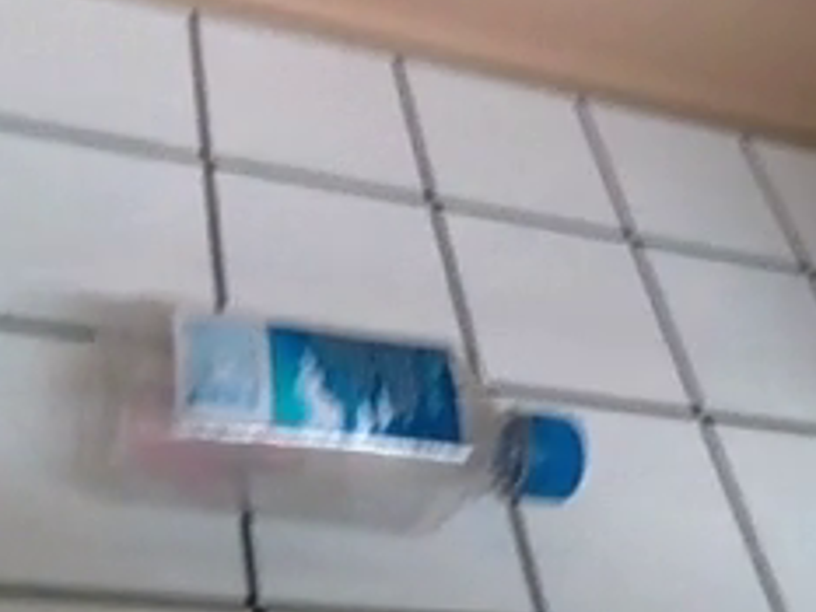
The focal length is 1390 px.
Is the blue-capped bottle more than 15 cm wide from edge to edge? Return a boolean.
False
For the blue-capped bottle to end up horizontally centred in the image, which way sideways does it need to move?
Right
